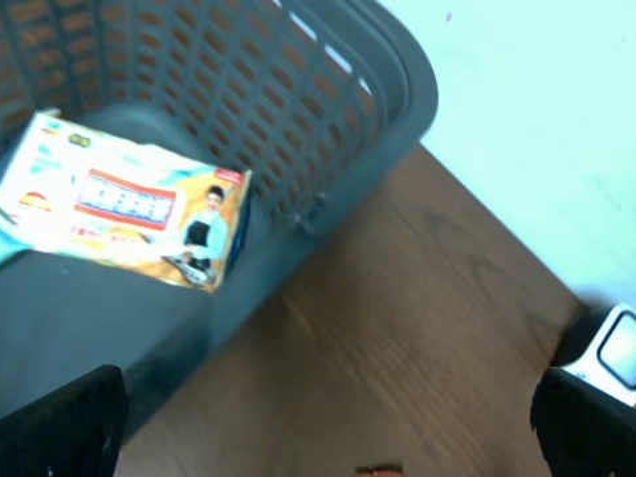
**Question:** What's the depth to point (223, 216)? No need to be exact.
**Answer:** 16 inches

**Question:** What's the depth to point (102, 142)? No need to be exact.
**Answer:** 16 inches

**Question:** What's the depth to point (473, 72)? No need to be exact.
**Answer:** 21 inches

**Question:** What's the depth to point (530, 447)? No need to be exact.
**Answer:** 20 inches

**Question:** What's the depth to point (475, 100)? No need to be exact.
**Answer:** 22 inches

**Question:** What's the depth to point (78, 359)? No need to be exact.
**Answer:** 14 inches

